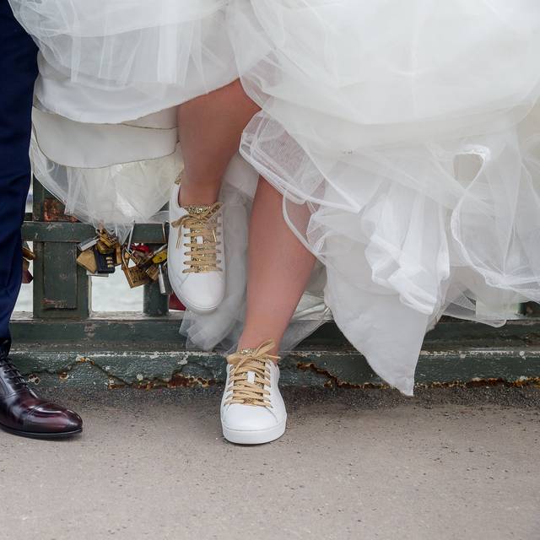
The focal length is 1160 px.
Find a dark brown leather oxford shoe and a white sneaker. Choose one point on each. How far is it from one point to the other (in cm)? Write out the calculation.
Dark brown leather oxford shoe: at (5, 400), depth ~ 202.2 cm
White sneaker: at (195, 255), depth ~ 216.8 cm
Gap across the image ~ 42.2 cm
Depth gap = 216.8 - 202.2 = 14.6 cm
Total distance = sqrt(gap across the image**2 + depth gap**2) = sqrt(42.2**2 + 14.6**2) = 44.7 cm
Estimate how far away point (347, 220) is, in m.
1.970
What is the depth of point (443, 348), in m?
2.308
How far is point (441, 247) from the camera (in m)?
1.927
